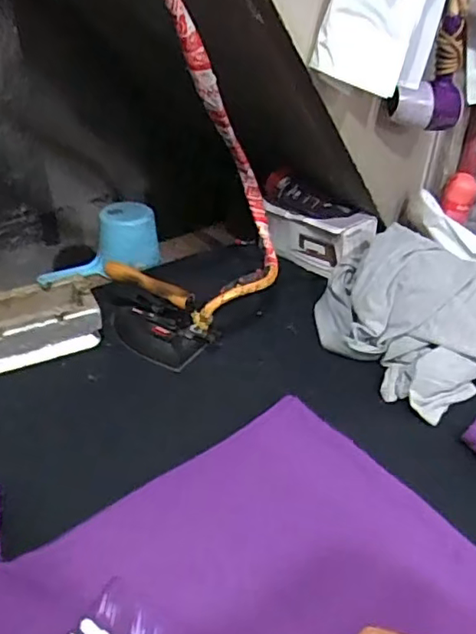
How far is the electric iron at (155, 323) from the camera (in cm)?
106.4
